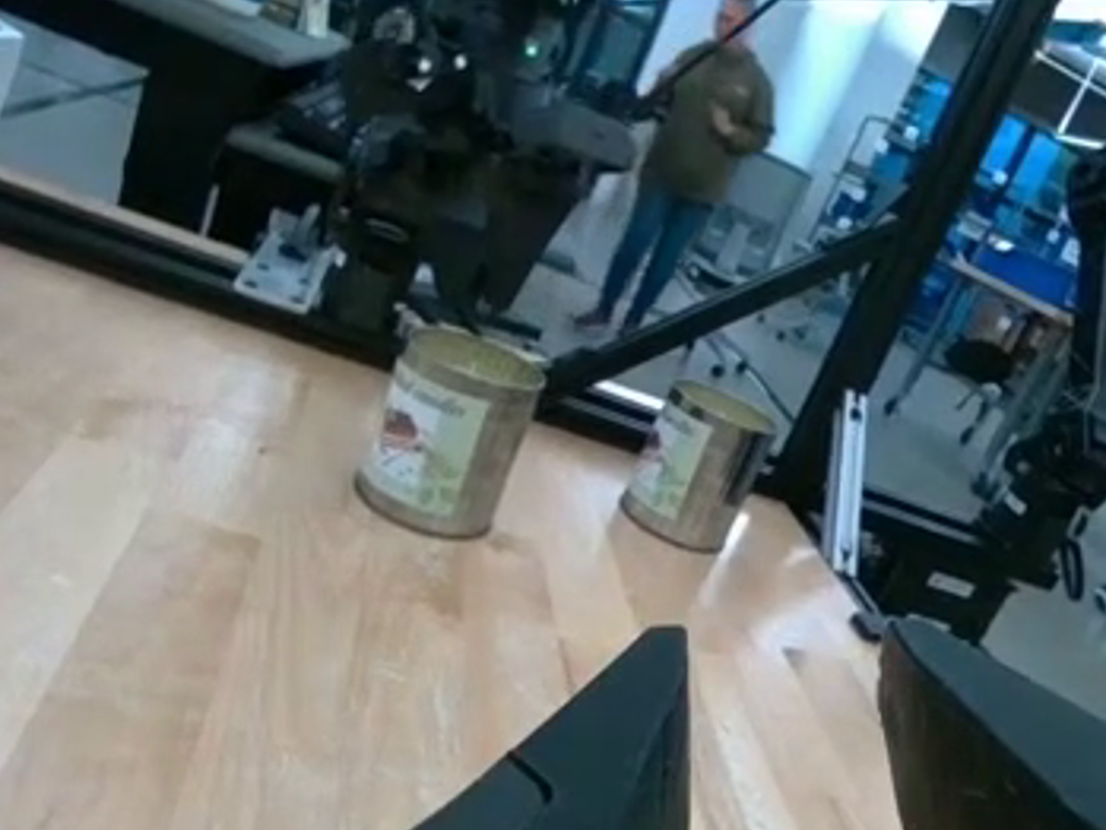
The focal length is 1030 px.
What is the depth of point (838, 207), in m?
4.85
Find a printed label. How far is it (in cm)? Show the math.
Position in the image: (432, 422)
Edges: (406, 504), (442, 389)
Size in pixels = √((442 − 406)² + (504 − 389)²) = 121 px
True size ≈ 6.3 cm
Distance = focal length × true size / size in pixels = 1030 × 6.3 / 121 = 53.6 cm
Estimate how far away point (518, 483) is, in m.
0.65
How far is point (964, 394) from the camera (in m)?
5.04
